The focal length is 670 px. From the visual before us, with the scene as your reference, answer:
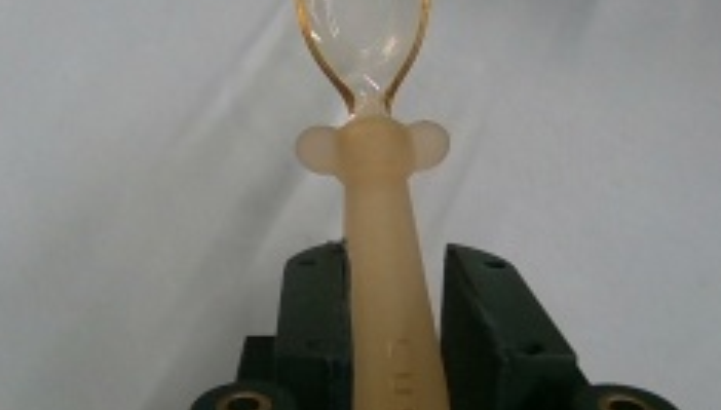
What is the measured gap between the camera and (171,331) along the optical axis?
0.140 metres

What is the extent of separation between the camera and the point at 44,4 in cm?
18.7

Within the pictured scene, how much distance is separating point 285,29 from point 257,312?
9.0cm

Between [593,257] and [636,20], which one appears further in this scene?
[636,20]

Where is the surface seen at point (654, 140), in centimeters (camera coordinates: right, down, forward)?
(8.4, -1.8, 19.6)

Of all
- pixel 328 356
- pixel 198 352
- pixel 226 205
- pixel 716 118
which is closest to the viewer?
pixel 328 356

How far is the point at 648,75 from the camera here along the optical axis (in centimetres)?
21.1

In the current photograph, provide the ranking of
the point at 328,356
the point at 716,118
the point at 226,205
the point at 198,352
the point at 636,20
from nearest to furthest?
1. the point at 328,356
2. the point at 198,352
3. the point at 226,205
4. the point at 716,118
5. the point at 636,20

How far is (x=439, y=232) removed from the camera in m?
0.166

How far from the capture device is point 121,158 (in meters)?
0.163

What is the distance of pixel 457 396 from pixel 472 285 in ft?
0.045

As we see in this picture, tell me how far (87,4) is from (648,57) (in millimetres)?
169

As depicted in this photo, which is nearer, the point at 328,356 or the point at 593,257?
the point at 328,356

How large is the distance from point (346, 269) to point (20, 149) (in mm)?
107

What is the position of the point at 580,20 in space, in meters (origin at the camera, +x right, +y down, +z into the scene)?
(0.070, -0.058, 0.221)

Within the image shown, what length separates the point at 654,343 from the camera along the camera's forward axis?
0.158 m

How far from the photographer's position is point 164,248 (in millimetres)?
151

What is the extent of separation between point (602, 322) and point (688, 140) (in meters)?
0.071

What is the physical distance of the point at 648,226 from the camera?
178 mm

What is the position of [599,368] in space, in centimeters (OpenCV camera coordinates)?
(5.4, 3.8, 15.2)

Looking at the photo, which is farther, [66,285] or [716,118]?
[716,118]

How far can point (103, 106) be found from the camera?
0.171 m

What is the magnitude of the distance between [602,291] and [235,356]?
3.53 inches
